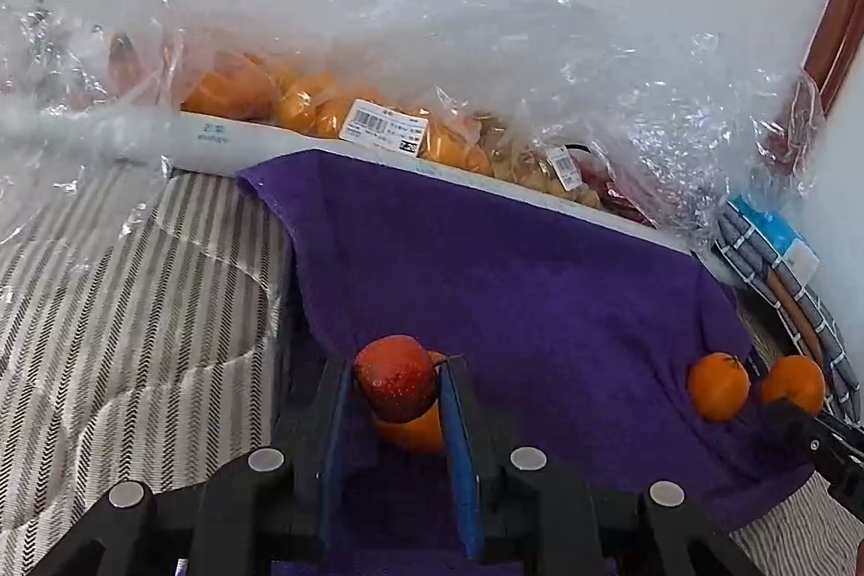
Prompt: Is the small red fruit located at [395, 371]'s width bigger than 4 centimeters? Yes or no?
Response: No

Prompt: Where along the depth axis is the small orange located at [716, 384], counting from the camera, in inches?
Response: About 8.4 inches

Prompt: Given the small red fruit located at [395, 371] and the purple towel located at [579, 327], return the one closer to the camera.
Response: The small red fruit

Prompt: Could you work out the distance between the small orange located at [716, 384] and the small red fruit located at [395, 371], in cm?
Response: About 22.0 centimeters

